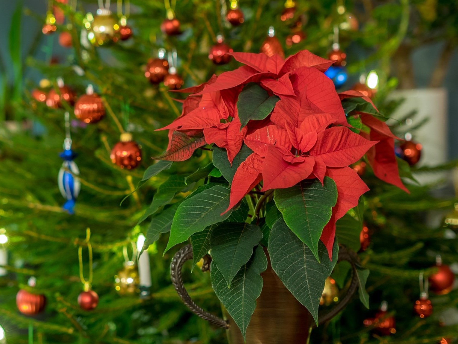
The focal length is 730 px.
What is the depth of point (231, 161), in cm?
88.0
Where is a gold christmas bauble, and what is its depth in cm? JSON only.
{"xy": [127, 279], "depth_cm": 124.2}
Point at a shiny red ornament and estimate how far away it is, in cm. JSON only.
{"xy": [126, 152], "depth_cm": 118.8}
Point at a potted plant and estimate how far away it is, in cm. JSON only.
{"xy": [271, 195], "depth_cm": 93.7}
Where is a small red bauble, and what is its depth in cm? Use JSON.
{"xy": [441, 279], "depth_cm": 132.9}
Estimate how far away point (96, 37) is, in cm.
128.5
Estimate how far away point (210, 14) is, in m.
1.33
